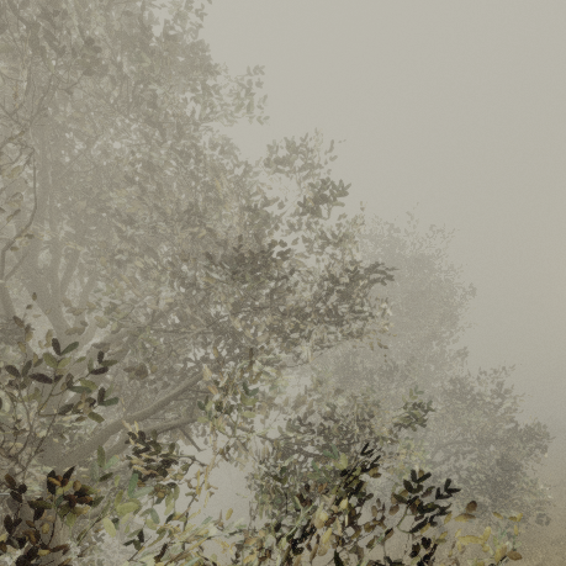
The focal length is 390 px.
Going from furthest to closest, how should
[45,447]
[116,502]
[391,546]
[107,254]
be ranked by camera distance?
[391,546]
[107,254]
[45,447]
[116,502]

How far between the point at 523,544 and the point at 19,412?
59.5 feet

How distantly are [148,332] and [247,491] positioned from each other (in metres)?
29.2

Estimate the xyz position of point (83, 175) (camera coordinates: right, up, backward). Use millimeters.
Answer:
(-4020, 2104, -8093)

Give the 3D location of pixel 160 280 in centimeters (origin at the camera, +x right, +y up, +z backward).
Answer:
(-238, 1, -765)

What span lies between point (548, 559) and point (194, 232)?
15.5 m

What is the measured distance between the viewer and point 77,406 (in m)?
3.76

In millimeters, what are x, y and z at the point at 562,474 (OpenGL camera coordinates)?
(18994, -13073, -26049)

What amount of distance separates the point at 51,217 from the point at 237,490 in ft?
107

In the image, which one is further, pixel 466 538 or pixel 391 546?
pixel 391 546

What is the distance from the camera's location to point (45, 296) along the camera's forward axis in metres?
7.63

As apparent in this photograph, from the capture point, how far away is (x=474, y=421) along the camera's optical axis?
1618 cm

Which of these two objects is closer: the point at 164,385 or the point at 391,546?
the point at 164,385

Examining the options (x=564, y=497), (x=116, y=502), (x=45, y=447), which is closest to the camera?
(x=116, y=502)

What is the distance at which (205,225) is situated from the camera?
7688 mm

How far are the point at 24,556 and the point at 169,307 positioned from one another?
5.34 m

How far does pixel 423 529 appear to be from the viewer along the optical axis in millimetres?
4249

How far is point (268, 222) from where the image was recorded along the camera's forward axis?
837 cm

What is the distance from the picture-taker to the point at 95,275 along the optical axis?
8.66 metres

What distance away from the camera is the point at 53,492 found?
2.93 m

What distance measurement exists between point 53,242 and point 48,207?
29.1 inches

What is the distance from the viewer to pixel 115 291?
22.4 feet

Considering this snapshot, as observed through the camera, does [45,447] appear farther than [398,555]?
No
